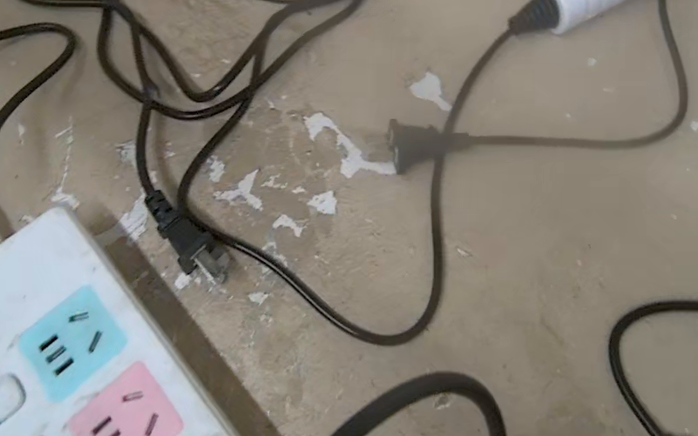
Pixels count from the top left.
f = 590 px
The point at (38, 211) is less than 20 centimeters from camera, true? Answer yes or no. No.
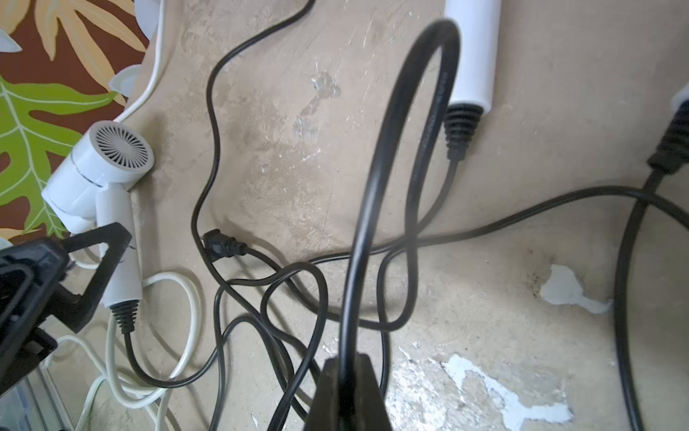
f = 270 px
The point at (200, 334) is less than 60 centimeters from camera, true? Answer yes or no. Yes.
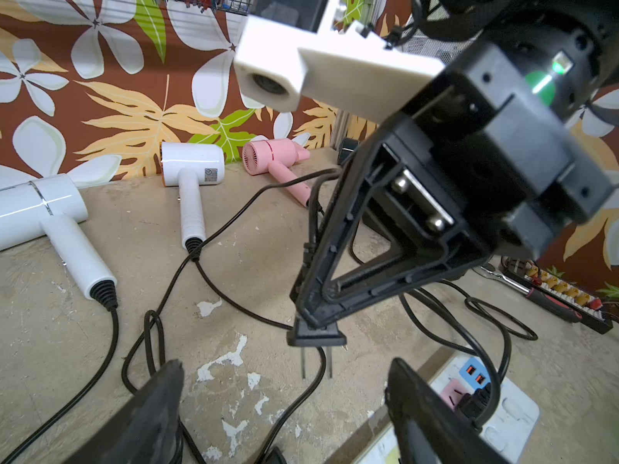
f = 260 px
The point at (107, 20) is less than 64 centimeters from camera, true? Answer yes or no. Yes.
